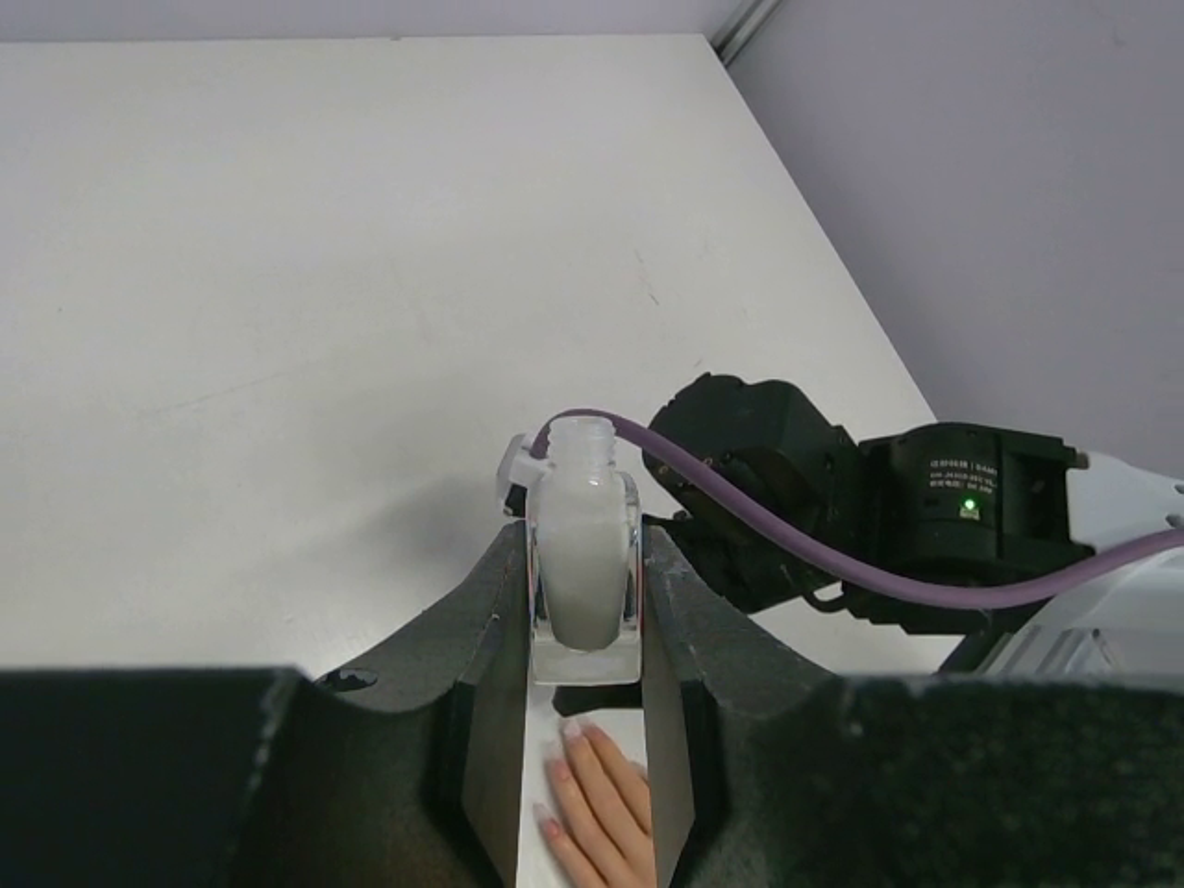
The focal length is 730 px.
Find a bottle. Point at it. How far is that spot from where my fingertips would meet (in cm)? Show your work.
Where the fingertips would meet: pixel (587, 539), depth ~ 14.9 cm
Bottle: pixel (581, 507), depth ~ 12.4 cm
Forward = object depth - fingertip depth = 12.4 - 14.9 = -2.5 cm
Right of the fingertips ~ -0.1 cm
Down from the fingertips ~ -0.8 cm
Straight-line distance = sqrt(forward**2 + right**2 + down**2) = sqrt((-2.5)**2 + (-0.1)**2 + (-0.8)**2) = 2.6 cm
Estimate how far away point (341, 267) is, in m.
0.495
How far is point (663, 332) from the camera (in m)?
0.626
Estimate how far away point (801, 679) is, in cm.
7.5
